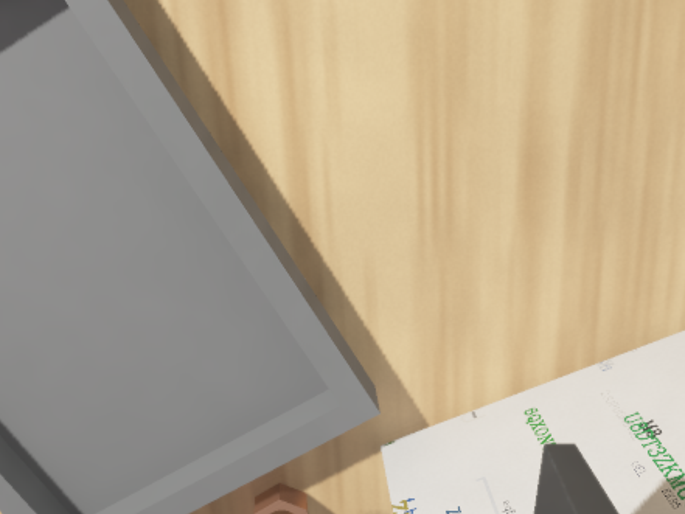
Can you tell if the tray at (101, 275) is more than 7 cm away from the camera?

yes

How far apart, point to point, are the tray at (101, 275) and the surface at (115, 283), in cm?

about 0.3 cm

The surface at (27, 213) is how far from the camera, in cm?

about 16.4 cm

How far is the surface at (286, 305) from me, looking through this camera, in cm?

about 16.5 cm

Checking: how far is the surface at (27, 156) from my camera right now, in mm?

about 160 mm

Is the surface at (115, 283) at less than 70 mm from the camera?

no

